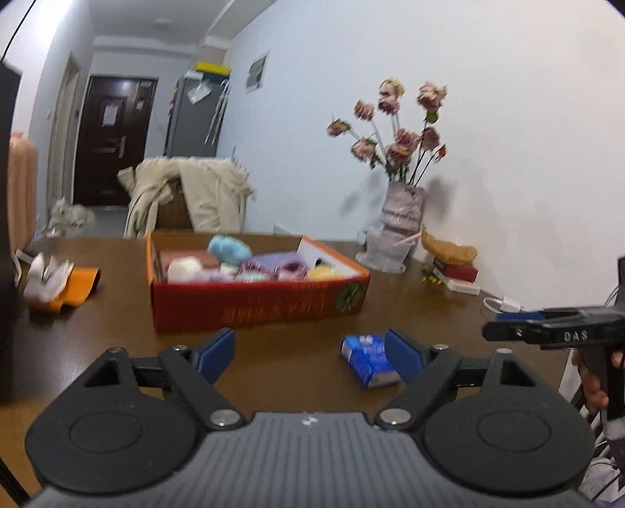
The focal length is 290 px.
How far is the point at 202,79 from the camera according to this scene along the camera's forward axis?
2.450 meters

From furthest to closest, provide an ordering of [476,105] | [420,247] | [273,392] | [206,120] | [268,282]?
[206,120] > [420,247] > [476,105] > [268,282] > [273,392]

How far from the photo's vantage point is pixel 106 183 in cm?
354.9

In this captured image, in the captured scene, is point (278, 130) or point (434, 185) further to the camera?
point (278, 130)

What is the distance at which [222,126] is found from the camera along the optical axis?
273.2cm

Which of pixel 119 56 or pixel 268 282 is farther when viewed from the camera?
pixel 119 56

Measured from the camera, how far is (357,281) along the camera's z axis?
0.442m

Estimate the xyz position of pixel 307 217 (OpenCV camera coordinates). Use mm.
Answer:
(-20, -219, 1502)

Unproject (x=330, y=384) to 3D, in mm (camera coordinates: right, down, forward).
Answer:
(21, 135, 297)

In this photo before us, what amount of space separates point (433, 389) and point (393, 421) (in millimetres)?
19

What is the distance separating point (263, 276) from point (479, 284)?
2.185 feet

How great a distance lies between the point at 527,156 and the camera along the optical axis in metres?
0.602

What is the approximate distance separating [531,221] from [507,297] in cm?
22.0

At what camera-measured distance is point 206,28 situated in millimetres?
2639

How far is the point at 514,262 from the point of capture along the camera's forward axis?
667 millimetres

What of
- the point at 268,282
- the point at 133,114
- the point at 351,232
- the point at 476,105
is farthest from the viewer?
the point at 133,114

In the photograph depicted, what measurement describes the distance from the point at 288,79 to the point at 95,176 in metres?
3.574

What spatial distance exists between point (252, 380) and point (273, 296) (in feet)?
0.397

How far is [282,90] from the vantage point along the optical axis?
1712mm

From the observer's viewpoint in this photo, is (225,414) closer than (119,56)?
Yes

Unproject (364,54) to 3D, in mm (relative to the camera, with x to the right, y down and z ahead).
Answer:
(246, -952, 1088)

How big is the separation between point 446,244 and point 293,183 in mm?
1005

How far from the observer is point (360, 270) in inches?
18.91
